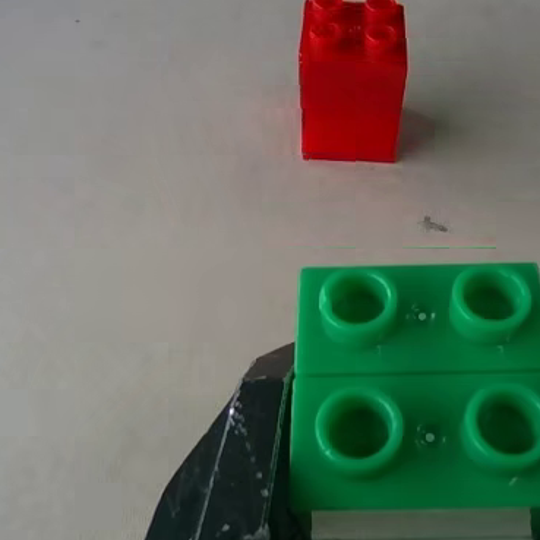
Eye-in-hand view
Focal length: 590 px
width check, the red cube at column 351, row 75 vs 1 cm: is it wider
Yep.
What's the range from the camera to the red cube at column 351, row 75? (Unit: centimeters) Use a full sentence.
From the viewpoint of this photo, the red cube at column 351, row 75 is 14.5 cm away.
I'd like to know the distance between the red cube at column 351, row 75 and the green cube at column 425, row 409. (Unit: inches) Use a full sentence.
The actual distance between the red cube at column 351, row 75 and the green cube at column 425, row 409 is close to 4.3 in.
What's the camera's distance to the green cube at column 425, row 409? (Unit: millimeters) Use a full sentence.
Along the camera's viewing axis, the green cube at column 425, row 409 is 62 mm out.
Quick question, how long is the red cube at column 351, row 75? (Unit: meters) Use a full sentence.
The estimated length of the red cube at column 351, row 75 is 0.040 m.
